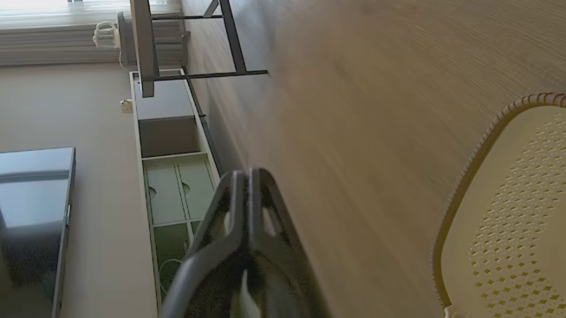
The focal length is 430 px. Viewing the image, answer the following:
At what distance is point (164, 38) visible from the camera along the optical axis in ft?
11.04

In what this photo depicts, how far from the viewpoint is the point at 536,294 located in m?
0.52

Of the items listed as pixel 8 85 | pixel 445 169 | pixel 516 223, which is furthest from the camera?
pixel 8 85

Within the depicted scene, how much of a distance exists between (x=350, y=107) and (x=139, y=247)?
1369mm

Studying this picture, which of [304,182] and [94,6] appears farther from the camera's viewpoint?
[94,6]

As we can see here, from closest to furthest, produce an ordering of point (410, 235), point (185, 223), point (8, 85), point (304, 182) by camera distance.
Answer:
point (410, 235) < point (304, 182) < point (185, 223) < point (8, 85)

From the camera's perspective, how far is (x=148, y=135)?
89.00 inches

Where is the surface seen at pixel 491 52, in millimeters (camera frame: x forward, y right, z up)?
(607, 288, 149)

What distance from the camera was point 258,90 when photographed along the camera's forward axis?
169.5 centimetres

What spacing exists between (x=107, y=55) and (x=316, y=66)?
9.280 feet

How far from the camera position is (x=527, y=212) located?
18.84 inches

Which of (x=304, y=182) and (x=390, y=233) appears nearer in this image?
(x=390, y=233)

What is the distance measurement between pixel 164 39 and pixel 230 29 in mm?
2042

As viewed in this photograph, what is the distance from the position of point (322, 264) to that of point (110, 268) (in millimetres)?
1039

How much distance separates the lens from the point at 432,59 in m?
0.72

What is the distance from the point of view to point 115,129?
268.5cm

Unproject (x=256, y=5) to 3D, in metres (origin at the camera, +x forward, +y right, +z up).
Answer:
(1.602, -0.101, 0.594)

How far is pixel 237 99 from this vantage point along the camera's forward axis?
205.5 cm

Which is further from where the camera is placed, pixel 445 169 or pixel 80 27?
pixel 80 27

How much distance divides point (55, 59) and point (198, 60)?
126.0 cm

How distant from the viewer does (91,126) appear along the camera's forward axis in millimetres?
2686

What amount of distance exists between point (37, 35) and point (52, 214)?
1.93m

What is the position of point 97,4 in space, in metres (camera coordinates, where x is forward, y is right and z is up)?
(3.297, -1.527, 1.269)
